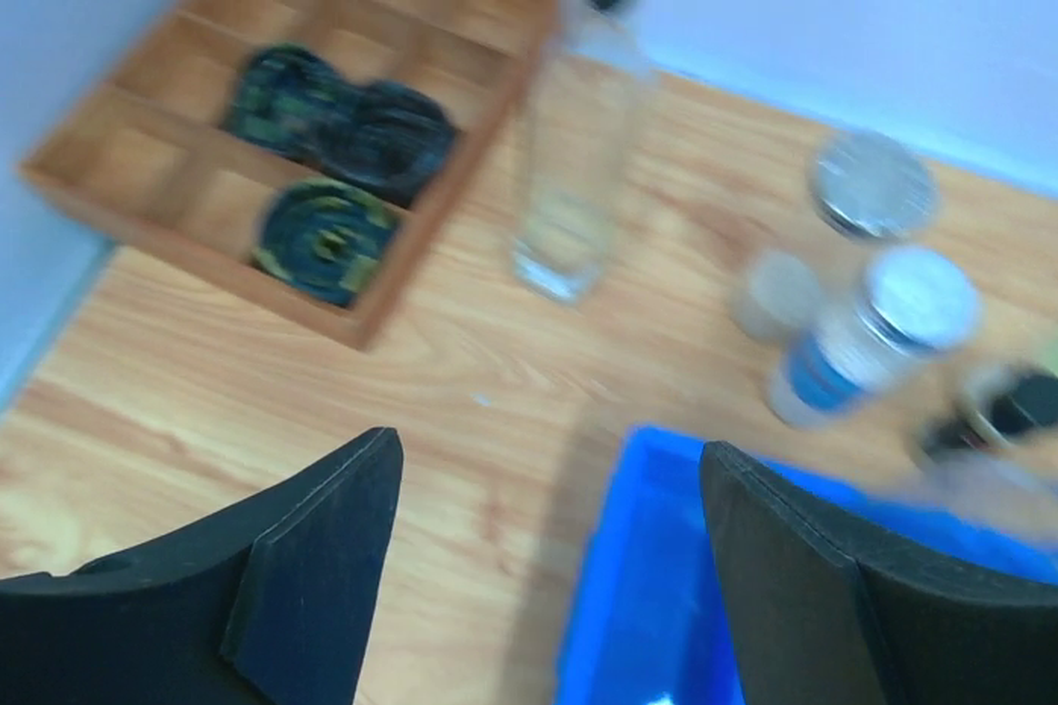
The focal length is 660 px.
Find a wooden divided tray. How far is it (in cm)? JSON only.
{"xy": [140, 167], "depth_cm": 49.2}
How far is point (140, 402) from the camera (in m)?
0.431
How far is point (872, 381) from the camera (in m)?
0.375
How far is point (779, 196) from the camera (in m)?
0.542
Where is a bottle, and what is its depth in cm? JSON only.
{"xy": [594, 82], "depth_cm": 30.5}
